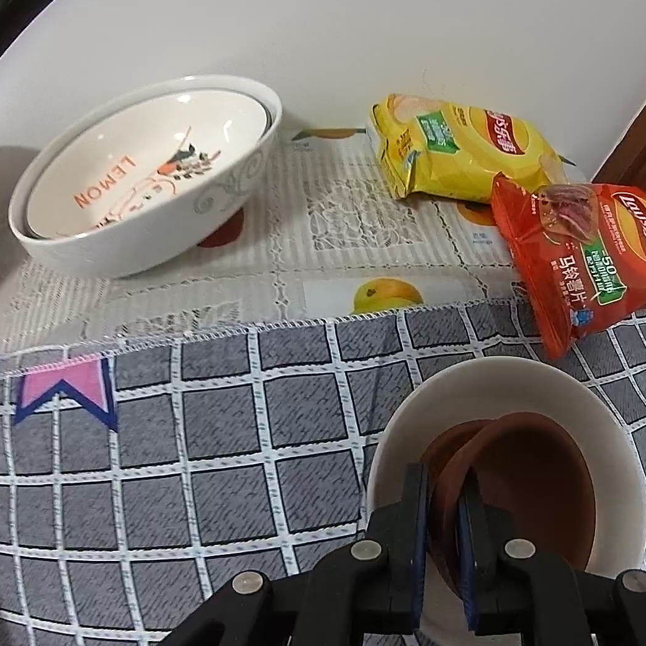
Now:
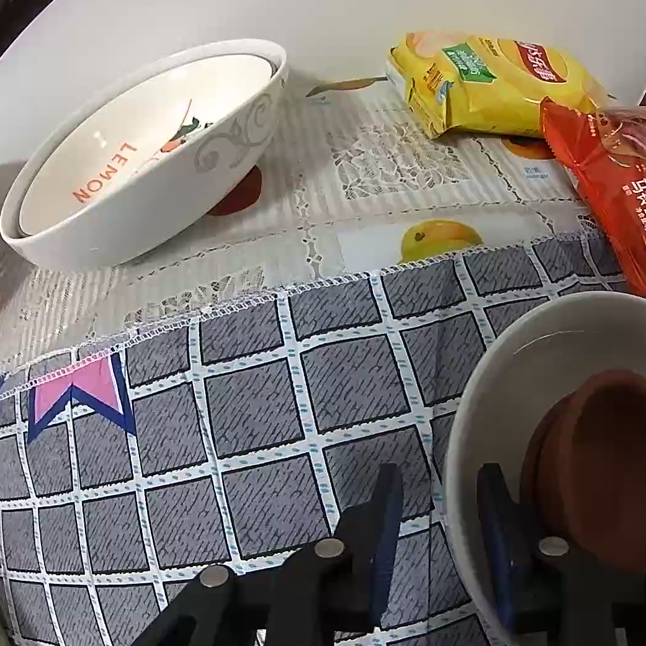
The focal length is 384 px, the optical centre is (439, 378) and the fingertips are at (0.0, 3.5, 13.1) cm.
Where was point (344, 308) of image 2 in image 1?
[302, 347]
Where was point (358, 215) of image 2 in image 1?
[323, 266]
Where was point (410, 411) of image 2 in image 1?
[347, 437]
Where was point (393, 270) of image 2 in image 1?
[345, 320]
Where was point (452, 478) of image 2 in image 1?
[370, 496]
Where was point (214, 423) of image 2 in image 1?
[187, 430]
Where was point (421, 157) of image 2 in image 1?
[383, 216]
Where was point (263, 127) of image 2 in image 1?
[253, 178]
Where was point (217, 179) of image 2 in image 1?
[209, 220]
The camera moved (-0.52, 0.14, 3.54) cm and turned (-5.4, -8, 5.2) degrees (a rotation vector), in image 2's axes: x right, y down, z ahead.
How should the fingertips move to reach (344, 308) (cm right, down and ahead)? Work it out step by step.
Match in image 1: (302, 347)
Lens distortion: too large to triangulate
Estimated depth: about 15.4 cm
Right of the camera: about -4.0 cm
Down from the camera: about -2.9 cm
From the fingertips = (right, down, depth) - fingertips = (-4.0, -2.9, 15.4) - (0.0, 3.5, 13.1) = (-4.0, -6.4, 2.3) cm
Is that point where the fingertips would close? no
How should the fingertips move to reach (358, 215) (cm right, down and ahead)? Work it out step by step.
Match in image 1: (323, 266)
Lens distortion: too large to triangulate
Estimated depth: about 18.2 cm
Right of the camera: about -4.2 cm
Down from the camera: about -8.5 cm
From the fingertips = (right, down, depth) - fingertips = (-4.2, -8.5, 18.2) - (0.0, 3.5, 13.1) = (-4.2, -12.0, 5.1) cm
Is that point where the fingertips would close? no
